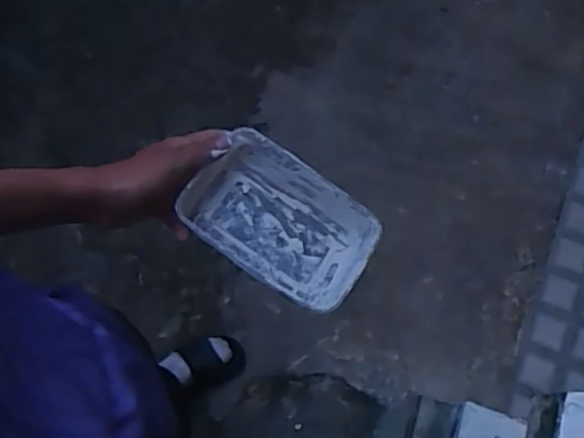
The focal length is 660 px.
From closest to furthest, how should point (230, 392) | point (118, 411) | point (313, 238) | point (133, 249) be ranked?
point (118, 411) < point (313, 238) < point (230, 392) < point (133, 249)

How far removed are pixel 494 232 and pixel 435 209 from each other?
0.151m

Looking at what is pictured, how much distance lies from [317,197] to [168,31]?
133.8 cm

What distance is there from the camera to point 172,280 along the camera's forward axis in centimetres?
158.4

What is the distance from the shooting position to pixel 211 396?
149.8 centimetres

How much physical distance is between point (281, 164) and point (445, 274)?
1072 millimetres

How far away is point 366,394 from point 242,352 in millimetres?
296

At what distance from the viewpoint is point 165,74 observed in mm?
1824

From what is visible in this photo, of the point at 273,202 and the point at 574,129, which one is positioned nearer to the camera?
the point at 273,202

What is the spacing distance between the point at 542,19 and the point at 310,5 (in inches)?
25.20

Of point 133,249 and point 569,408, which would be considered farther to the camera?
point 133,249

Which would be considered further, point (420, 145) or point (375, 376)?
point (420, 145)

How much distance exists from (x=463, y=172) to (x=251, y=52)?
651mm

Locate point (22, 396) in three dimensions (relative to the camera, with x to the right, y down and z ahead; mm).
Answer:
(-176, 116, 430)

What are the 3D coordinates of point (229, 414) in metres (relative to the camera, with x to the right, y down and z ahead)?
(-0.140, 0.439, 1.488)

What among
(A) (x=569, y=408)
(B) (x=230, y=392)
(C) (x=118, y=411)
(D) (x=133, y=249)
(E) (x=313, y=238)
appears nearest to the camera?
(A) (x=569, y=408)

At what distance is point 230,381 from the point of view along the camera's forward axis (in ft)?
4.945

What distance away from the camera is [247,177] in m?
0.637

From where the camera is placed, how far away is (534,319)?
1.561m

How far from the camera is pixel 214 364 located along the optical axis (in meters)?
1.484

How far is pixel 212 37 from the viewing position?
5.982 feet

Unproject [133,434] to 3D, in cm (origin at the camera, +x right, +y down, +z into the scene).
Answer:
(-12.7, 17.3, 52.9)

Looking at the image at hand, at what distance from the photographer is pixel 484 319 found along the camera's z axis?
5.141 ft
